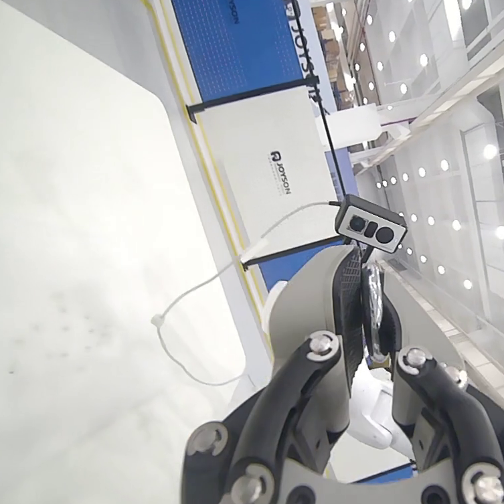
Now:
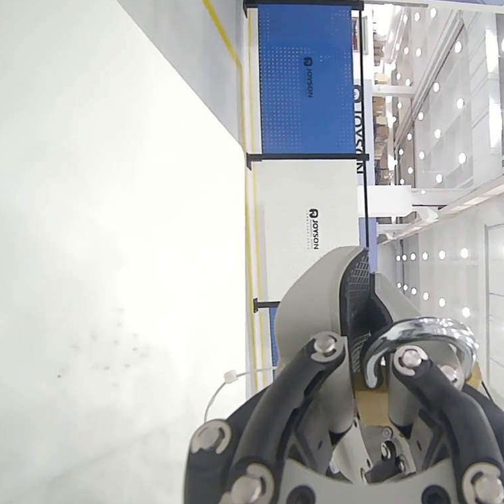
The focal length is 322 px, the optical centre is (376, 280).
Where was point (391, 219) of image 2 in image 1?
[363, 146]
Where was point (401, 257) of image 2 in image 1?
[381, 183]
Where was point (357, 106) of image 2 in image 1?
[293, 23]
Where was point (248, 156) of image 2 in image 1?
[189, 109]
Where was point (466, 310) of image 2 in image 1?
[456, 224]
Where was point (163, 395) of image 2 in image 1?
[142, 367]
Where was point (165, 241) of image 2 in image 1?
[89, 217]
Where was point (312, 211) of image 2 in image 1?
[274, 154]
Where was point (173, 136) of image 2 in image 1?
[60, 101]
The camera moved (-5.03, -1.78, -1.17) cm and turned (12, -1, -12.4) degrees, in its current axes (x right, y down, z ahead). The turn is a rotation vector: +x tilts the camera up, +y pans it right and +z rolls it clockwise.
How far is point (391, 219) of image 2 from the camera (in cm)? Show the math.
In image 1: (363, 146)
Lens distortion: small
Corrected for the turn = (363, 146) rotated by (-12, 1, 12.4) degrees = (390, 220)
Shift in x = 390 - 391 = -1 px, too small to triangulate
Estimated depth ≈ 762.9 cm
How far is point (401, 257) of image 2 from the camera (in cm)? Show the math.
In image 1: (381, 183)
Lens distortion: small
Corrected for the turn = (381, 183) rotated by (-12, 1, 12.4) degrees = (399, 256)
Shift in x = 399 - 401 = -2 px, too small to triangulate
Estimated depth ≈ 800.1 cm
